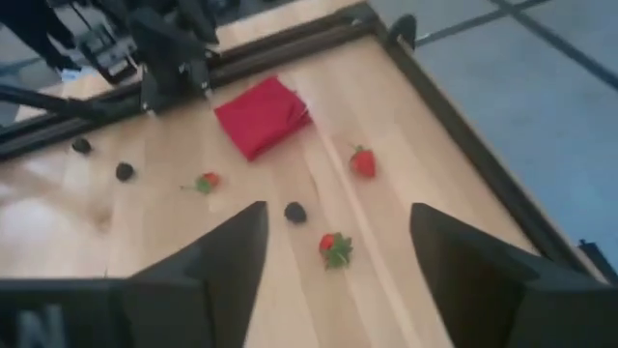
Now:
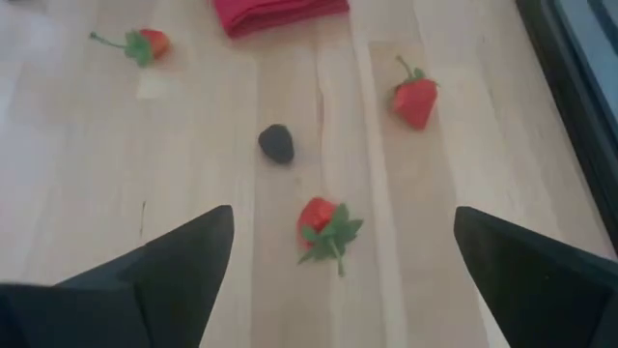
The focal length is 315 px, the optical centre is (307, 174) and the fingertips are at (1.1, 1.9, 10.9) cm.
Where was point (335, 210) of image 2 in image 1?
[335, 236]
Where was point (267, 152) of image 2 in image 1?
[291, 218]
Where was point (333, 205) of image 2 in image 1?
[333, 234]
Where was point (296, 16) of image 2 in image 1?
[285, 136]
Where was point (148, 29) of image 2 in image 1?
[206, 173]
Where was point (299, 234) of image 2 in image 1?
[321, 256]
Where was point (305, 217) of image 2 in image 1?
[322, 246]
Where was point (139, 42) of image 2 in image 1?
[203, 182]
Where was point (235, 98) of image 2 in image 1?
[264, 195]
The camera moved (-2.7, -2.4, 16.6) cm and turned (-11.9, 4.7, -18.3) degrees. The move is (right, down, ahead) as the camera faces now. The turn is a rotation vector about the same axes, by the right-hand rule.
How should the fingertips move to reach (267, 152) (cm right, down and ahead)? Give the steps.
In image 1: (291, 218)
Lens distortion: small
Without the rotation = (291, 218) rotated by (11.9, -4.7, 18.3) degrees = (263, 142)
Disparity in y = 142 - 152 = -10 px
Pixels from centre = 142 - 174 = -32 px
Depth = (focal length * move down - pixels from centre * move ahead) / disparity = (315 * (-2.4) - (-32) * 16.6) / (-10) = (-756 - (-531.2)) / (-10) = -224.8 / (-10) = 22.5 cm
Right of the camera = (x - centre x) * depth / focal length = (267 - 307) * 22.5 / 315 = -2.9 cm
Down from the camera = (y - centre y) * depth / focal length = (152 - 174) * 22.5 / 315 = -1.6 cm
Offset = (right, down, depth) - fingertips = (-2.9, -1.6, 22.5) - (1.1, 1.9, 10.9) = (-4.0, -3.5, 11.6) cm
Would closing now pinch that exact spot? no
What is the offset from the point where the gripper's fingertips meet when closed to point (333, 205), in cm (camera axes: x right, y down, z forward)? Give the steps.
In image 1: (333, 234)
Lens distortion: small
Without the rotation = (333, 234) rotated by (11.9, -4.7, 18.3) degrees = (298, 170)
Disparity in x = 298 - 333 = -35 px
Pixels from centre = 298 - 307 = -9 px
Depth = (focal length * move right - pixels from centre * move ahead) / disparity = (315 * (-2.7) - (-9) * 16.6) / (-35) = (-850.5 - (-149.4)) / (-35) = -701.1 / (-35) = 20.0 cm
Right of the camera = (x - centre x) * depth / focal length = (333 - 307) * 20.0 / 315 = 1.7 cm
Down from the camera = (y - centre y) * depth / focal length = (205 - 174) * 20.0 / 315 = 2.0 cm
Offset = (right, down, depth) - fingertips = (1.7, 2.0, 20.0) - (1.1, 1.9, 10.9) = (0.6, 0.1, 9.1) cm
Would closing now pinch that exact spot? no
